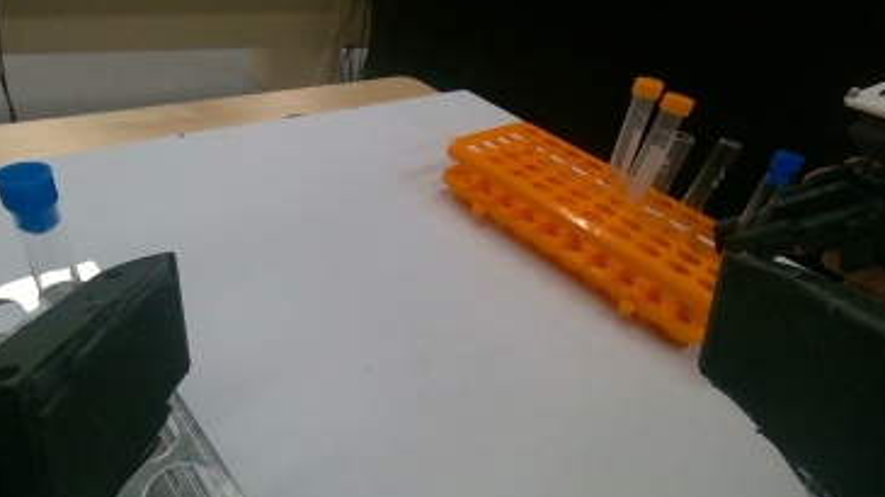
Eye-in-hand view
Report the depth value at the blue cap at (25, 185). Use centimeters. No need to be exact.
16 centimeters.
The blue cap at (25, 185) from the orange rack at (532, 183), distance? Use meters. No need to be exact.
0.34 meters.
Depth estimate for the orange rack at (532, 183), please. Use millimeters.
410 millimeters.
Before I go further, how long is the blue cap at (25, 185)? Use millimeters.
23 millimeters.
